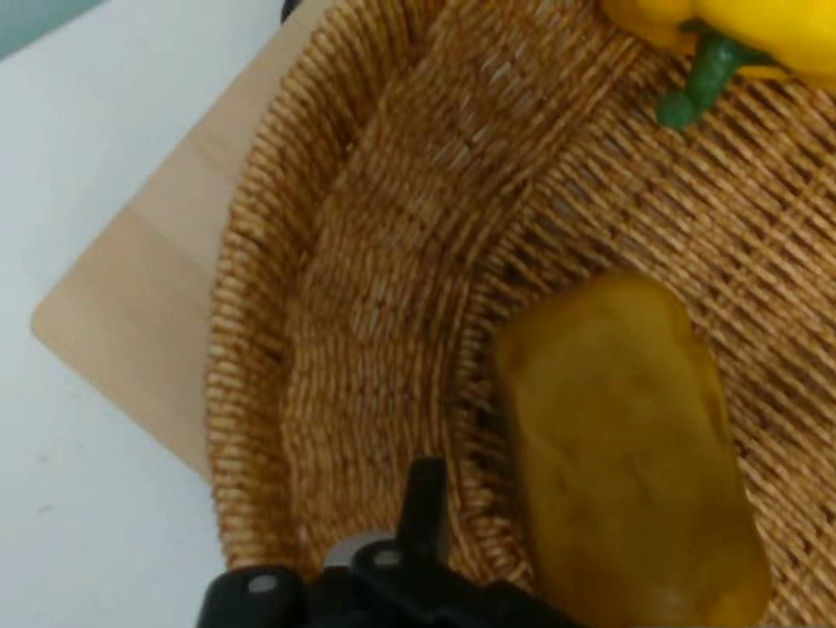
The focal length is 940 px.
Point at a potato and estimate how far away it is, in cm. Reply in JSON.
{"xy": [631, 452], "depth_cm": 20.9}
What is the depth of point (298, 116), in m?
0.192
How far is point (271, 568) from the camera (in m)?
0.135
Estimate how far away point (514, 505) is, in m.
0.251
